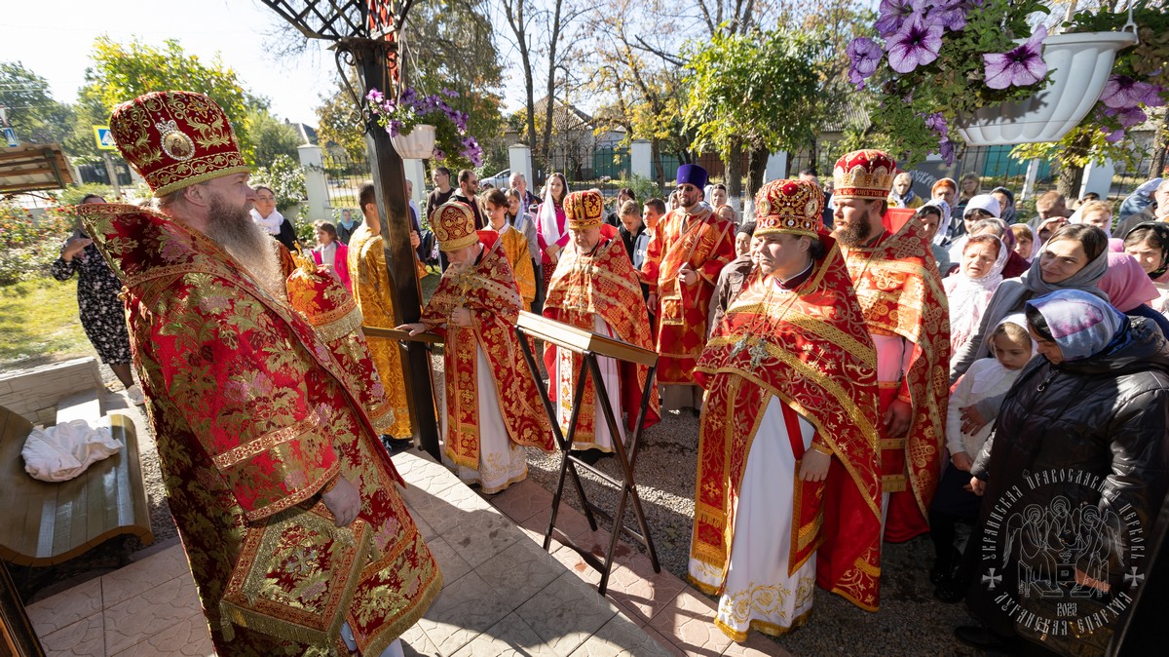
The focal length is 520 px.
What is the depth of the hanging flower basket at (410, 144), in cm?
380.5
